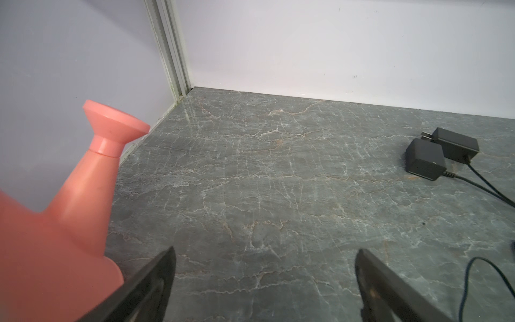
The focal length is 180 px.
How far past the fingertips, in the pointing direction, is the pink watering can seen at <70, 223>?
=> around 3.1 cm
